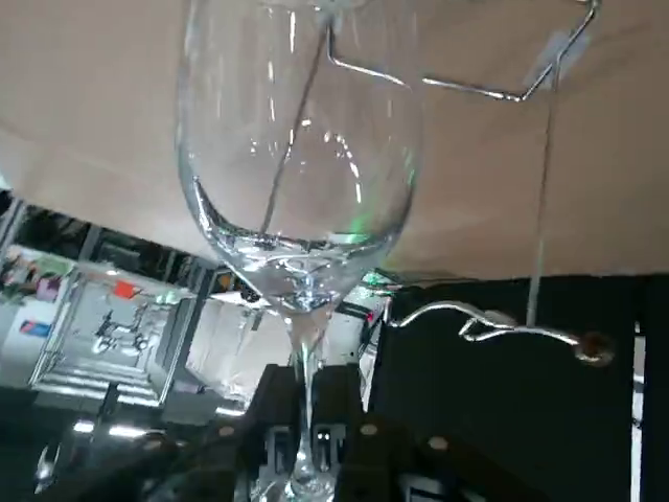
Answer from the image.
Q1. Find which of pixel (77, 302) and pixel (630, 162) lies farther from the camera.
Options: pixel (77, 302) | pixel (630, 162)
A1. pixel (77, 302)

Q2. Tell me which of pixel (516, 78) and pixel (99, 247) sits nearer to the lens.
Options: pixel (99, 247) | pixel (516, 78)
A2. pixel (516, 78)

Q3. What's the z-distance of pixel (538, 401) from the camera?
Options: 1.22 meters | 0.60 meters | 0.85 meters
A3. 1.22 meters

